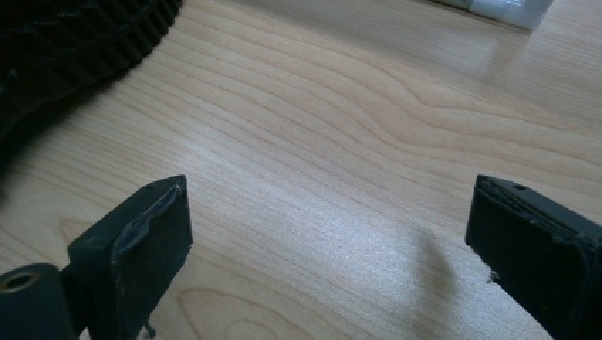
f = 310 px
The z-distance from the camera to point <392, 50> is 16 centimetres.
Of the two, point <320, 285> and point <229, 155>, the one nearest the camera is point <320, 285>.
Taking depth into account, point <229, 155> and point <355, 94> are 7 centimetres apart.
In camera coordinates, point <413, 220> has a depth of 12 centimetres.
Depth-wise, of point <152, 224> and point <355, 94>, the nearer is point <152, 224>.
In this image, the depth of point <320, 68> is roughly 15 centimetres.
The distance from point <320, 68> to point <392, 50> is 4 centimetres.
